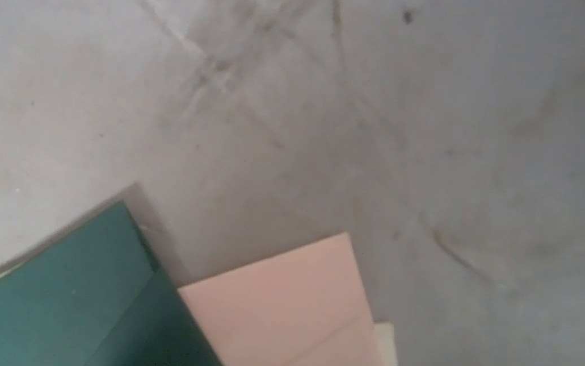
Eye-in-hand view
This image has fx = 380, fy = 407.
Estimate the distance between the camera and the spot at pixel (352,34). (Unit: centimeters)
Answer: 8.0 centimetres.
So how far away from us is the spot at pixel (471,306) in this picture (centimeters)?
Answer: 9.3 centimetres.
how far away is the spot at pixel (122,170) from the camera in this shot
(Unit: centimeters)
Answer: 7.8 centimetres.
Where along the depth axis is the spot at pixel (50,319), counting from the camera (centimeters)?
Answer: 7.6 centimetres.
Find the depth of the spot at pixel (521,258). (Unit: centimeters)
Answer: 9.2 centimetres.
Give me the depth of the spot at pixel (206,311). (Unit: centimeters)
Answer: 8.5 centimetres.
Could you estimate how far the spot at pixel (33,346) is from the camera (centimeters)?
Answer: 7.5 centimetres.
